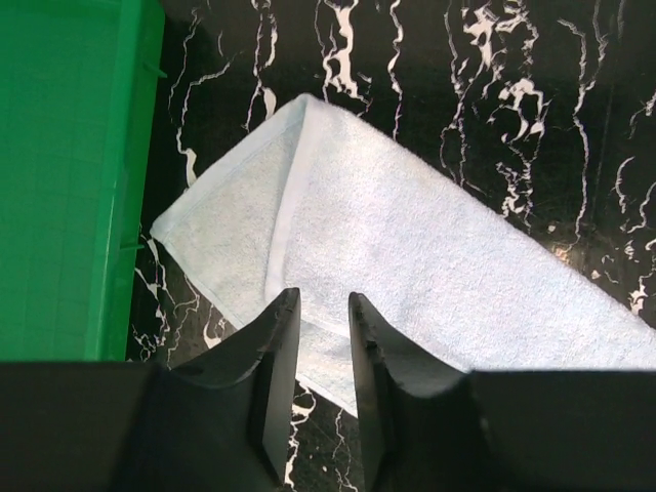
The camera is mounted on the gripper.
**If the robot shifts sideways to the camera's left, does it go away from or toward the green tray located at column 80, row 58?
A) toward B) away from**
A)

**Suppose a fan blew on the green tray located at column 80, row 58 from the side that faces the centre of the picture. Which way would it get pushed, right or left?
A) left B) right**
A)

